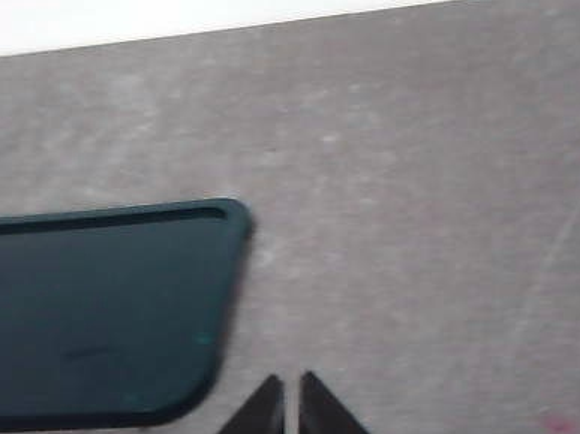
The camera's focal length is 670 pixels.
**Question:** Would you say the dark tray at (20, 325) is left or right of the gripper?
**Answer:** Left.

**Question:** Checking: how far is the dark tray from my camera right now (cm)? Roughly is fine. Say it as you would aloud.
**Answer:** Thirty-four centimetres.

